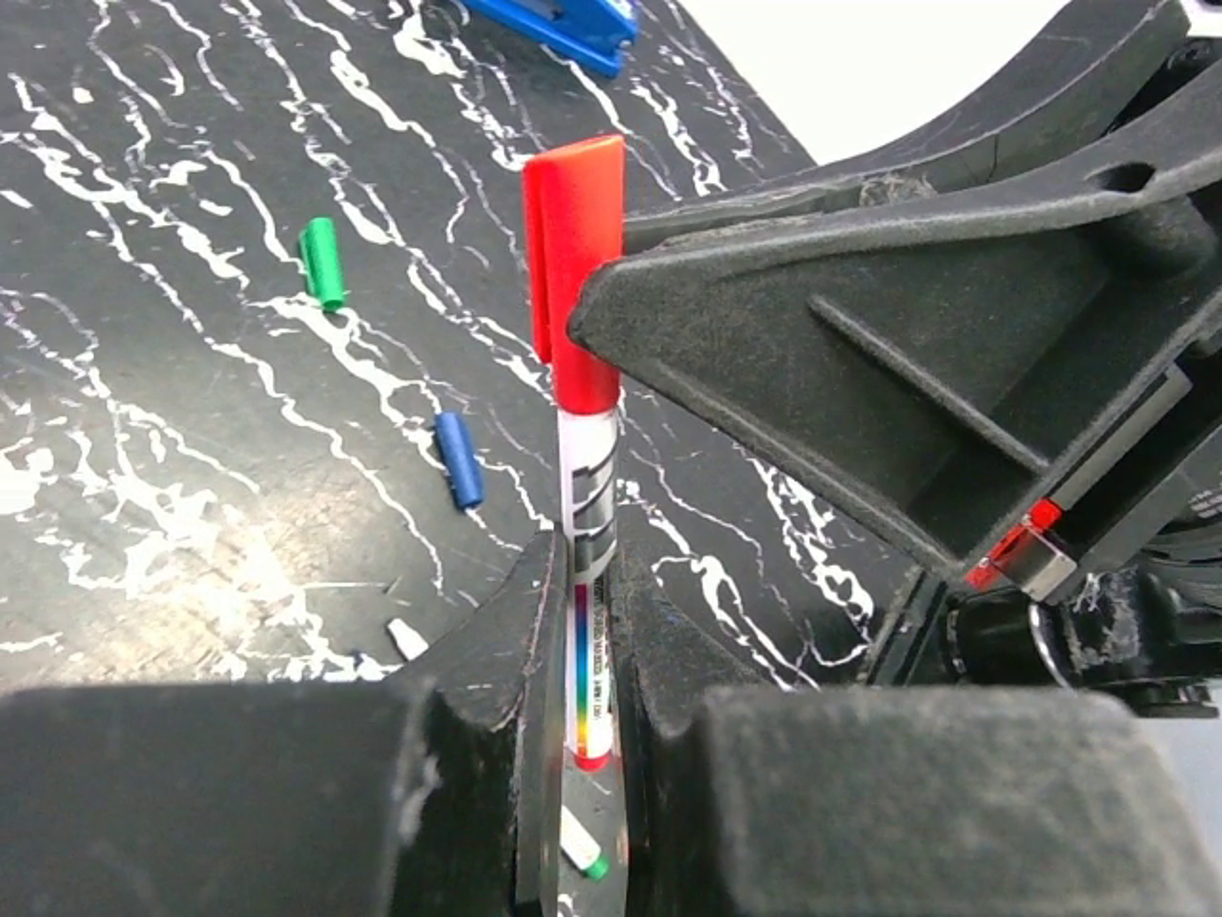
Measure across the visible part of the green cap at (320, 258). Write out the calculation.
Real size: about 4.3 cm
Edges: (314, 218), (330, 312)
Apparent size = sqrt((330 - 314)^2 + (312 - 218)^2) = 95 px
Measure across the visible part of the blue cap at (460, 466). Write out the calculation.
Real size: about 4.3 cm
Edges: (445, 413), (473, 509)
Apparent size = sqrt((473 - 445)^2 + (509 - 413)^2) = 100 px
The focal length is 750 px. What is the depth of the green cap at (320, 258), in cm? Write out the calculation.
Depth = focal length * real size / apparent size = 750 * 4.3 / 95 = 33.9 cm
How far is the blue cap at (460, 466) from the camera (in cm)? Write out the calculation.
Depth = focal length * real size / apparent size = 750 * 4.3 / 100 = 32.2 cm
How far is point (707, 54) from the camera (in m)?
0.541
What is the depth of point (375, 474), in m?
0.312
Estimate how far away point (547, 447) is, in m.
0.357
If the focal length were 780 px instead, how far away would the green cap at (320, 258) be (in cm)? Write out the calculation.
Depth = focal length * real size / apparent size = 780 * 4.3 / 95 = 35.3 cm
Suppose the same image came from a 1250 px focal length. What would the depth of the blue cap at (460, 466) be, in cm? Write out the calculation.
Depth = focal length * real size / apparent size = 1250 * 4.3 / 100 = 53.8 cm
